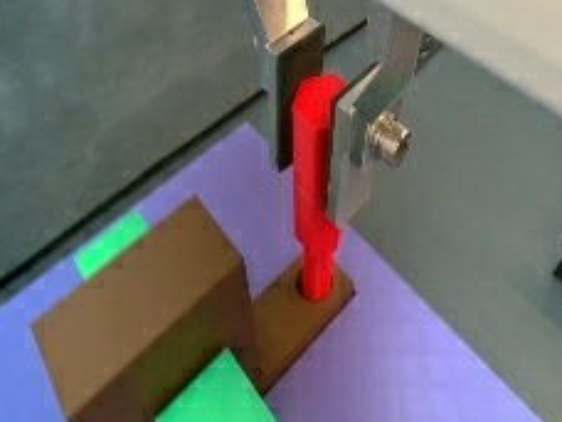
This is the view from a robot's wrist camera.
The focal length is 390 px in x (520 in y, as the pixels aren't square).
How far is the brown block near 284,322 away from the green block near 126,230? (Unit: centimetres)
Approximately 8.0 cm.

